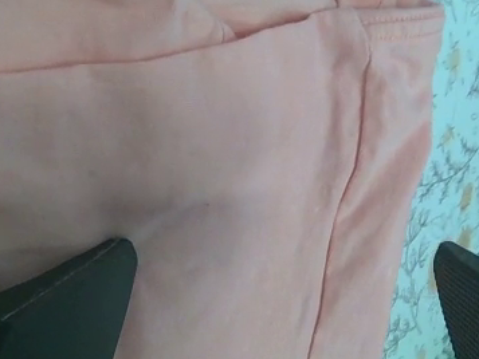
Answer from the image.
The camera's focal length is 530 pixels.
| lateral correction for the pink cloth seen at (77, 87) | left |
